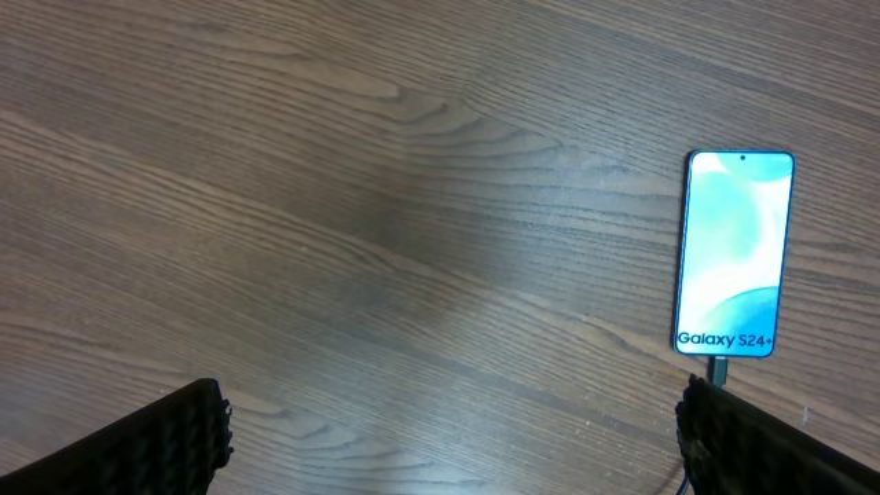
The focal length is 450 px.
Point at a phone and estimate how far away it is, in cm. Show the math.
Pixel: (740, 180)
Edge pixels: (724, 355), (742, 150)
Apparent size = sqrt((742 - 724)**2 + (355 - 150)**2) = 206 px
Real size ~ 15.6 cm
Distance = focal length * real size / apparent size = 450 * 15.6 / 206 = 34.1 cm
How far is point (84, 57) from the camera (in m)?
0.36
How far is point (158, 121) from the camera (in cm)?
36.0
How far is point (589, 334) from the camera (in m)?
0.36
